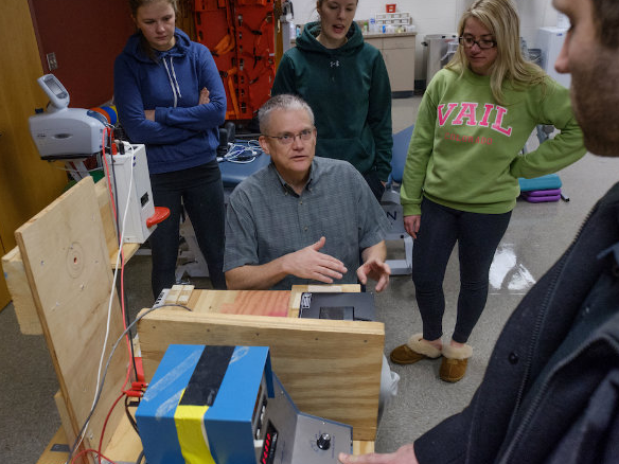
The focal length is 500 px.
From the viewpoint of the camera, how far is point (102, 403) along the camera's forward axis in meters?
1.18

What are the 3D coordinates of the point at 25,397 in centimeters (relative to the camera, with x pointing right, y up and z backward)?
(-136, -80, -235)

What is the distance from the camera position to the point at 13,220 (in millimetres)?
3079

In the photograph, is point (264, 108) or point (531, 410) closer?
point (531, 410)

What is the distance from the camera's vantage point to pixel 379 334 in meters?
1.02

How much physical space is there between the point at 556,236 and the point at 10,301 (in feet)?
12.2

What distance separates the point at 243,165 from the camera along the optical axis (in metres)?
3.33

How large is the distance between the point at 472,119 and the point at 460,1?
262 inches

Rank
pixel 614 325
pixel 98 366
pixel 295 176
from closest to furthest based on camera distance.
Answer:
pixel 614 325 → pixel 98 366 → pixel 295 176

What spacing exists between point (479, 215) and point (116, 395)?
1482 millimetres

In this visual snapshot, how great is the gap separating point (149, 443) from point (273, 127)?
117 cm

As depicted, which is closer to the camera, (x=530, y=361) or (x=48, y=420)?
(x=530, y=361)

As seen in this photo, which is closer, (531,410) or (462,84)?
(531,410)

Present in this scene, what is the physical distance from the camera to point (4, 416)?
224 cm

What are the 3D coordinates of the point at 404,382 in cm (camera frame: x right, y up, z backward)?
(44, -70, -239)

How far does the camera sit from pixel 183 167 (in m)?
2.38

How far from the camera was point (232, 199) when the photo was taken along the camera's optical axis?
176 cm

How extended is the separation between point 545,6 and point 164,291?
8109 millimetres

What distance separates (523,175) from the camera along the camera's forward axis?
2.02 meters

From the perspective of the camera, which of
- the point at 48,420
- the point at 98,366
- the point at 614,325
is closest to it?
the point at 614,325

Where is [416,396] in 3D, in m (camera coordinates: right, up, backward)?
(0.48, -0.74, -2.32)

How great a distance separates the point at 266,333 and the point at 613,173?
16.0 ft

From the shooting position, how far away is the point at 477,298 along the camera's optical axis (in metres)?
2.22
